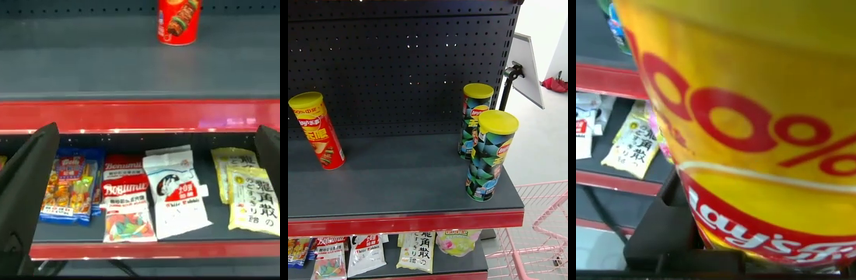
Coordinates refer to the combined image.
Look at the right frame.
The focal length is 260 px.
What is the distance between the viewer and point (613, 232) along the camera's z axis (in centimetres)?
113.7

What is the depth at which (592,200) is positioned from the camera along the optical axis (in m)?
1.142

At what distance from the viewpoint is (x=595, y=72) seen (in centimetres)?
37.3

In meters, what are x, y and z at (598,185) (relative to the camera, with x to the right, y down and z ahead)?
(-0.345, 0.136, 0.797)

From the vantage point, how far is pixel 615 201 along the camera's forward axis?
1.140 m

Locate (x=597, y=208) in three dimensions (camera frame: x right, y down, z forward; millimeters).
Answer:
(-492, 285, 1123)

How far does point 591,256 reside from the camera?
110.4 centimetres

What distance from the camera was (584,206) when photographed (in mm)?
1147

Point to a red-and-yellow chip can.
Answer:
(806, 117)

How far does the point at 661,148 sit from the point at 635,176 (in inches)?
4.35

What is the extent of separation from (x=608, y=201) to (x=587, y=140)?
451 mm

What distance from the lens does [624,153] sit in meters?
0.758

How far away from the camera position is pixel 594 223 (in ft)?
3.672

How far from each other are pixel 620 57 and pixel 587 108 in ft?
1.726

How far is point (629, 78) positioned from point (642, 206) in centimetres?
85.2
